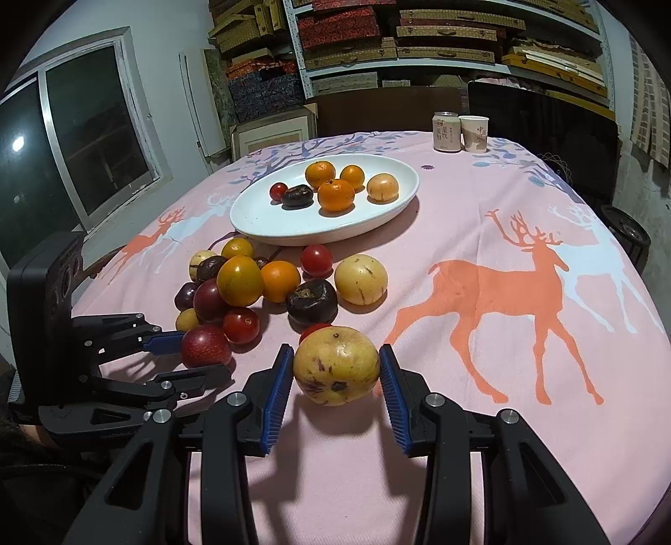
camera to point (376,168) distance pls
I need it in centimetres. Roughly is fine. Number only.
Answer:
38
Can you tell me which is farther away, point (553,310) or point (362,120)?
Answer:
point (362,120)
Compare the depth of point (186,312) and point (284,179). Which is farther?
Answer:
point (284,179)
